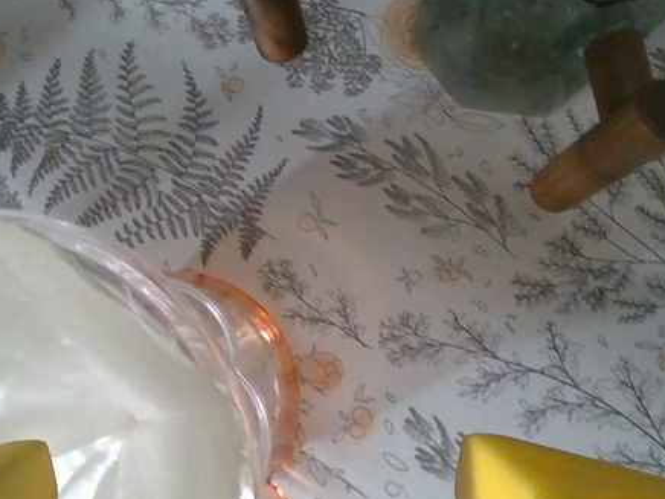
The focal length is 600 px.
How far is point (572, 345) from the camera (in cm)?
24.9
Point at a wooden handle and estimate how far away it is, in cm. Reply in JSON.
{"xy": [662, 116], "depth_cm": 16.6}
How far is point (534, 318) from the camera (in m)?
0.252
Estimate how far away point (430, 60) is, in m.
0.266
